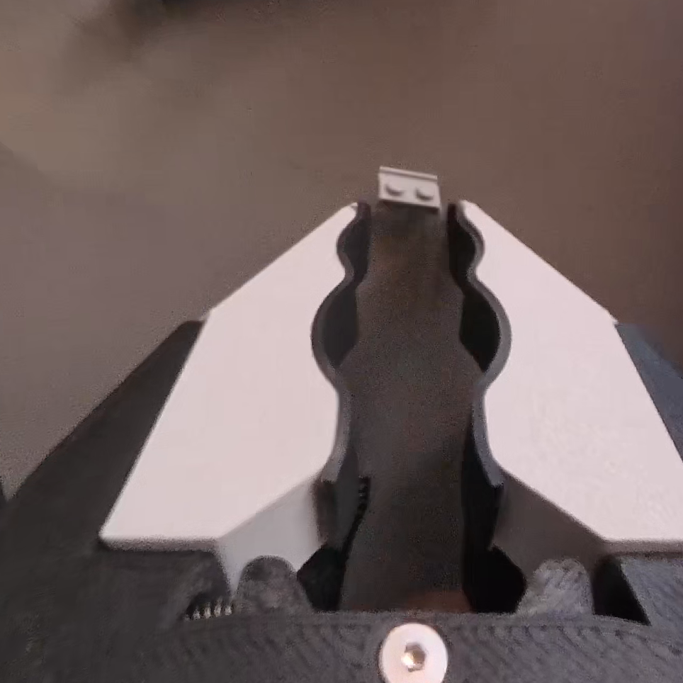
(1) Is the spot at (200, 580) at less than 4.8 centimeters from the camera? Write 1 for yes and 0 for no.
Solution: 0
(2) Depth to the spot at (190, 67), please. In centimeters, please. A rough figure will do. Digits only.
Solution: 18
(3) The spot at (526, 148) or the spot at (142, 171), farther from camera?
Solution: spot at (142, 171)
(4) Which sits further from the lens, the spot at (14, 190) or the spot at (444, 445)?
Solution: spot at (14, 190)
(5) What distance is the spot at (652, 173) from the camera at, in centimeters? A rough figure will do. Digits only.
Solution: 13
